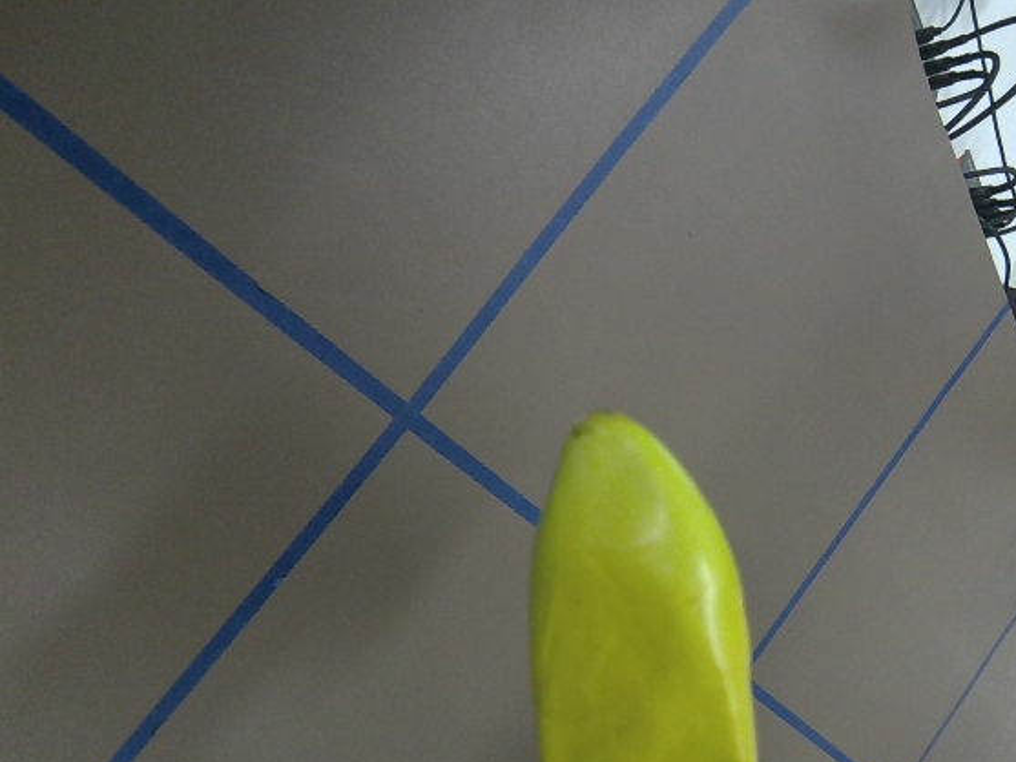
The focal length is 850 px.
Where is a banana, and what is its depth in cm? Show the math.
Pixel: (639, 611)
Edge pixels: (530, 639), (747, 624)
Size in the image = √((747 - 530)² + (639 - 624)²) = 218 px
Actual size ≈ 4.1 cm
Depth = focal length · actual size / size in the image = 850 · 4.1 / 218 = 16.0 cm
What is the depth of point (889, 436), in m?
0.692
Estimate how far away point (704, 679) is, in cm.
15.3
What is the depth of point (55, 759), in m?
0.383
